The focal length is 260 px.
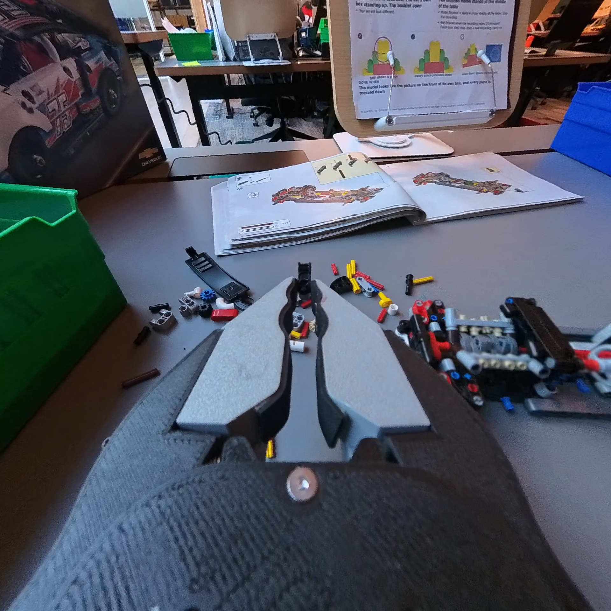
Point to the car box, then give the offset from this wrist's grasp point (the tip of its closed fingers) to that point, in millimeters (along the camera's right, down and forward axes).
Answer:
[66, 92], offset (-315, -265, 185)

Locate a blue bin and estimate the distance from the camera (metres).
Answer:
[585, 132], 0.462 metres

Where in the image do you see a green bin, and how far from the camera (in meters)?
[43, 281], 0.164 meters

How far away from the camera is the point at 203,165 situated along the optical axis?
0.481 meters

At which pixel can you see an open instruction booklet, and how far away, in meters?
(380, 195), 0.353 meters

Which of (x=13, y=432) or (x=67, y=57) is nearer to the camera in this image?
(x=13, y=432)

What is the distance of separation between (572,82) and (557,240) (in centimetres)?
545.5

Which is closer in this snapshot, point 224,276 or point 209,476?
point 209,476

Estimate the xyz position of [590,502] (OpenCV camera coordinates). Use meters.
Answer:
(0.158, 0.109, 0.142)

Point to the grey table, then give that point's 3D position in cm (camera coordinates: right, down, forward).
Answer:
[463, 244], at (18.9, -7.3, 30.7)

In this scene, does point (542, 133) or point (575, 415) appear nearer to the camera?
point (575, 415)

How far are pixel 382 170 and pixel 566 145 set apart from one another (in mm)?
408

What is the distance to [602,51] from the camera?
10.410ft

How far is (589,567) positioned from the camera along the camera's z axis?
0.410 feet

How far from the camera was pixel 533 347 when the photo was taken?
15.4 centimetres

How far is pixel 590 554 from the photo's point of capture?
0.128 m

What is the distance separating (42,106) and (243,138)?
9.643 feet

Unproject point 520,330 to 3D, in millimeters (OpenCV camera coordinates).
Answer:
(145, 17, 173)

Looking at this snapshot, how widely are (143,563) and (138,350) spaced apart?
0.663ft

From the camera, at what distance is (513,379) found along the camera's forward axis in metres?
0.169

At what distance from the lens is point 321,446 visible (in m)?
0.162

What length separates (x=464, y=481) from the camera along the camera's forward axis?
0.177ft
